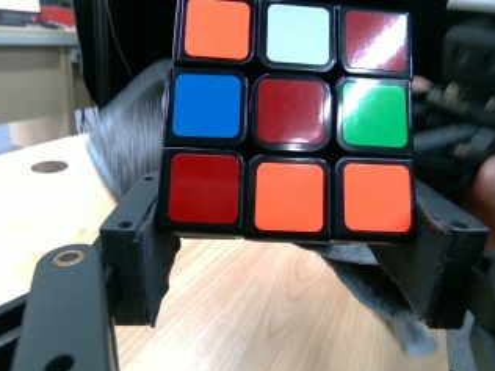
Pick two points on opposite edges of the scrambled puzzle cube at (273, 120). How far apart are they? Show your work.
Real size ~ 6.0 cm
Edges: (168, 116), (409, 126)
Size in pixels = sqrt((409 - 168)**2 + (126 - 116)**2) = 241 px
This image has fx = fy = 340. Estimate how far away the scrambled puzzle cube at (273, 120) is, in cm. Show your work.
Depth = focal length * real size / size in pixels = 340 * 6.0 / 241 = 8.5 cm
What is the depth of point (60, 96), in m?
1.780
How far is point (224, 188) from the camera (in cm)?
8.2
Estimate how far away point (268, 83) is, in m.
0.085
